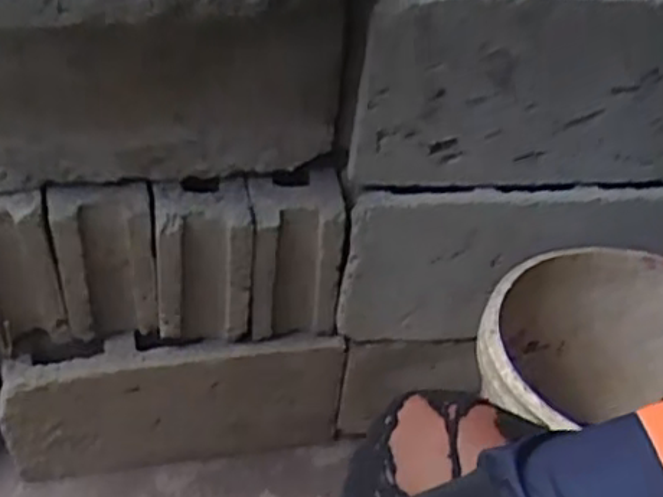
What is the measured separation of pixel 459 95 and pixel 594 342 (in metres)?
0.355

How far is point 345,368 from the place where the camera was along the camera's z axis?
106.0 cm

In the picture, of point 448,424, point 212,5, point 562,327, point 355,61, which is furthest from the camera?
point 562,327

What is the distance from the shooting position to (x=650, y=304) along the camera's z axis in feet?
3.136

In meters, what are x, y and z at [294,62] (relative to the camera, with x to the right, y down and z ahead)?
(-0.035, -0.179, 0.855)

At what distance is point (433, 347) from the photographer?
104.4 cm

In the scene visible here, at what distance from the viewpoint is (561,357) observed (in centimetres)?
101.2

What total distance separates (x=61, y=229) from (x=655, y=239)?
0.656 m

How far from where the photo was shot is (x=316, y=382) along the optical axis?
1068 mm

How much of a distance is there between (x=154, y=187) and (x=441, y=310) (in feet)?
1.172

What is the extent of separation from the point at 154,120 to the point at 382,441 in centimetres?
47.3

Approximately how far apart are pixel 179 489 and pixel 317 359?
24.2 cm

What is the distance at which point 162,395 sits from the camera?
3.302 ft

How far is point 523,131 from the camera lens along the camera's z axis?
0.902 m

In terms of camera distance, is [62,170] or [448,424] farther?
[62,170]

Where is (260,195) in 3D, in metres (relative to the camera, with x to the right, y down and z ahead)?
(-0.075, -0.054, 0.907)

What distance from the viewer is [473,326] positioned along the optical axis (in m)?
1.031

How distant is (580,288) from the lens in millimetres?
974

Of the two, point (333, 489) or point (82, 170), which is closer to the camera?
point (82, 170)

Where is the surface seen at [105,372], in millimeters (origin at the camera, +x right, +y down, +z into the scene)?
(-255, 141, 959)

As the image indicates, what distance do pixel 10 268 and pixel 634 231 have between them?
0.686 metres

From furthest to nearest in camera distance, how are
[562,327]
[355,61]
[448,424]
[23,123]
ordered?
[562,327]
[355,61]
[23,123]
[448,424]

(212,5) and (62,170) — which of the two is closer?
(212,5)
